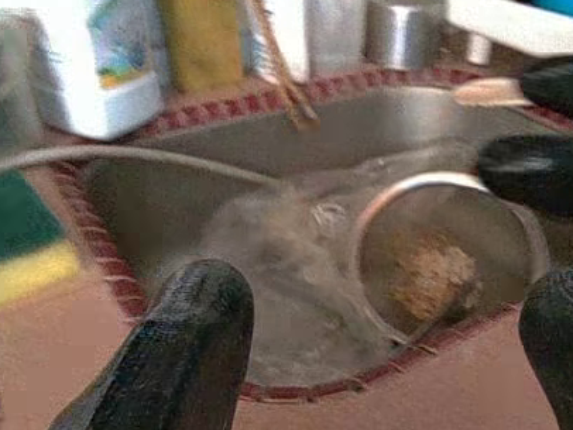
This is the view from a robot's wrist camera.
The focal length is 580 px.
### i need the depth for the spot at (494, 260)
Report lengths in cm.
49.9 centimetres

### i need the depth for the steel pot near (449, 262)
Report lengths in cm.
52.3 centimetres

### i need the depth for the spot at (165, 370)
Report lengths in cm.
7.0 centimetres

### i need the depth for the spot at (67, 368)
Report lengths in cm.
26.0 centimetres

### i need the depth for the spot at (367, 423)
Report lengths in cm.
22.2 centimetres

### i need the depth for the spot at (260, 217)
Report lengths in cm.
49.3 centimetres

